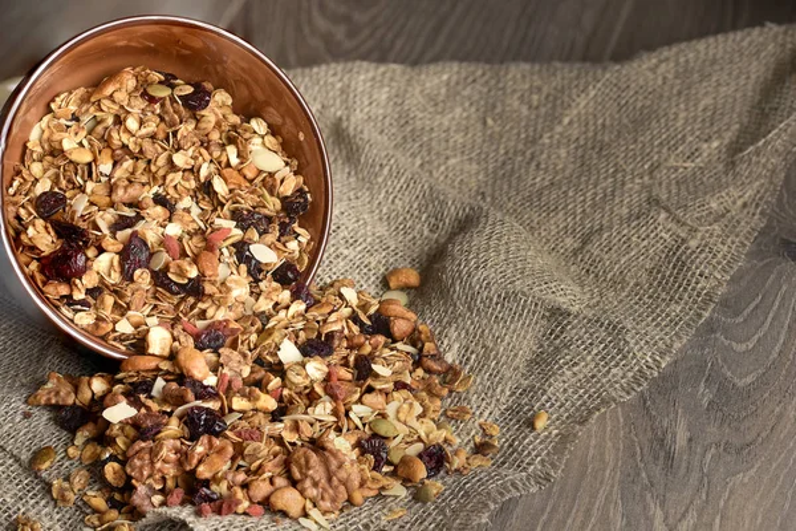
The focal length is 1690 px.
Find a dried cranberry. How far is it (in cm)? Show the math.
Pixel: (134, 255)
Edge pixels: (128, 279), (137, 231)
Apparent span = sqrt((137 - 128)^2 + (279 - 231)^2) = 49 px
True span ≈ 1.8 cm
Depth = focal length * true span / apparent span = 1690 * 1.8 / 49 = 62.1 cm
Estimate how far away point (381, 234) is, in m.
0.71
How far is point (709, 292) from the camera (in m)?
0.68
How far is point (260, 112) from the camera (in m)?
0.68
